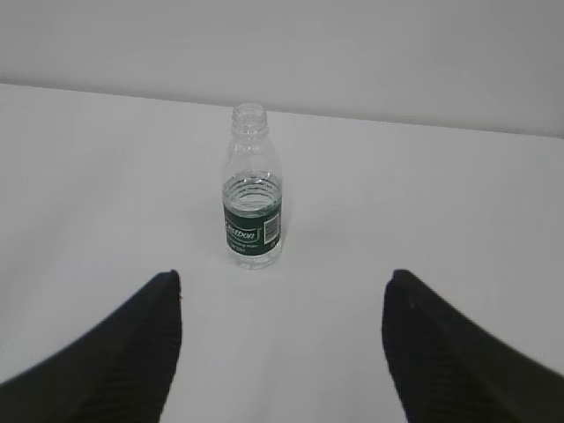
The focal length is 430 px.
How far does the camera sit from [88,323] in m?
0.405

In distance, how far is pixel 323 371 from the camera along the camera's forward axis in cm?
37.2

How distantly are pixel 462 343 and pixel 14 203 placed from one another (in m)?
0.572

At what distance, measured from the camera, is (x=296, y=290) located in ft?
1.437

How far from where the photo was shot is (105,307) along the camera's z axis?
1.369ft

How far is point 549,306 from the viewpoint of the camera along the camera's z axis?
16.78 inches

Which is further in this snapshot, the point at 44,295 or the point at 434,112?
the point at 434,112

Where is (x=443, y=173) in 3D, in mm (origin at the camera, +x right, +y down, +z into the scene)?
(217, -30, 590)

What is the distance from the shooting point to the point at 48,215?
0.512 m

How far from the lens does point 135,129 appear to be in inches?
25.77

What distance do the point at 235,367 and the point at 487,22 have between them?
53.8cm

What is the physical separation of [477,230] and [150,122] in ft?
1.595

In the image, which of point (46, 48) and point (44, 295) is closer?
point (44, 295)

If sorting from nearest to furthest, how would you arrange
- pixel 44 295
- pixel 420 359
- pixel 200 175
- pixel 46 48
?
pixel 420 359 → pixel 44 295 → pixel 200 175 → pixel 46 48

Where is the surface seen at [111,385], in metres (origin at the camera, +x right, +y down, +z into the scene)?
(-0.029, 0.032, 0.074)

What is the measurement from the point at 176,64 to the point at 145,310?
0.676m

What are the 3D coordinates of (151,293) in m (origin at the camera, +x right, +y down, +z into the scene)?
(-0.031, 0.023, 0.100)

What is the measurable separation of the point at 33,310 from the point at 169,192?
198 millimetres

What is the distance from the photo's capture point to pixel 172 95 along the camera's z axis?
2.460ft

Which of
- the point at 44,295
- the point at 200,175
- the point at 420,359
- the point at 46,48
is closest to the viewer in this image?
the point at 420,359

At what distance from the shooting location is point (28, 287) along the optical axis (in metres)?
0.433

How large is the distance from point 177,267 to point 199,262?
23mm

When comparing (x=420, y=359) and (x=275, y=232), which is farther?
(x=275, y=232)
